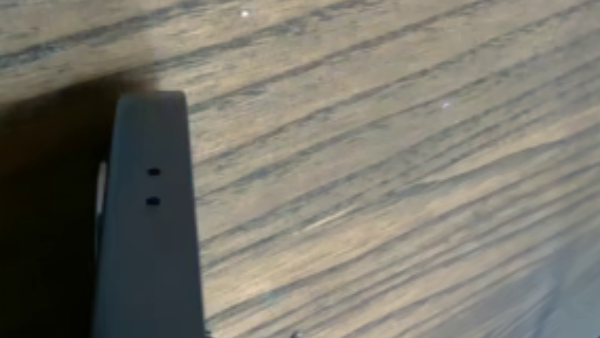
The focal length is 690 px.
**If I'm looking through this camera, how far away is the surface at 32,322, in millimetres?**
About 84 millimetres.

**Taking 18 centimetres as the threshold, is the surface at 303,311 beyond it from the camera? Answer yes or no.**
No.

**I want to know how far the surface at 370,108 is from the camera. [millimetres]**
About 115 millimetres.

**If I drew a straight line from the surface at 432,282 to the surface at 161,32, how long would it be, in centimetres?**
About 11.1 centimetres.

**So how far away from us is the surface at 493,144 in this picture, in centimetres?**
About 15.4 centimetres.

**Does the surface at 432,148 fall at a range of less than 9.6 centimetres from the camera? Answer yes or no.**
No.

